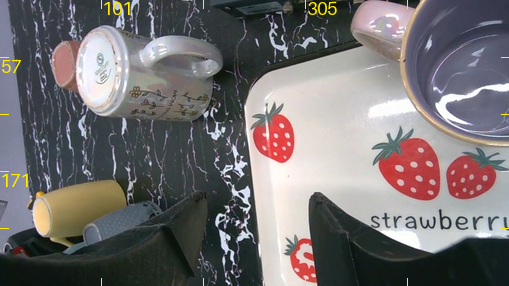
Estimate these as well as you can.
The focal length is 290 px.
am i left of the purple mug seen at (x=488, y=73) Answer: yes
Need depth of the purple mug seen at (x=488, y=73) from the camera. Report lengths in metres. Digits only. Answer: 0.208
